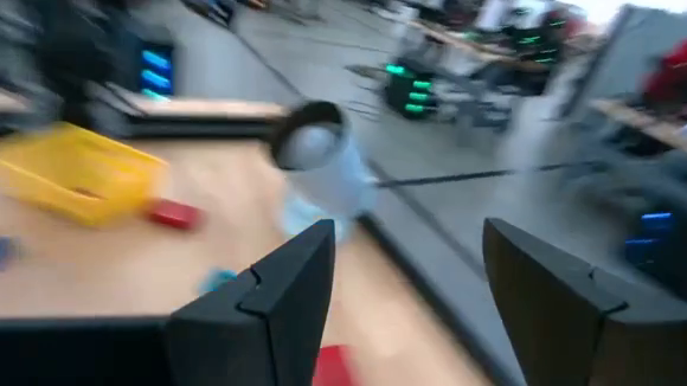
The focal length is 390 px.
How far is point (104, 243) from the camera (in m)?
0.444
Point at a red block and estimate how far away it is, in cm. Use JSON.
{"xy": [174, 214], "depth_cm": 49.5}
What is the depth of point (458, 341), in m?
0.468
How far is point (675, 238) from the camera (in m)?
2.229
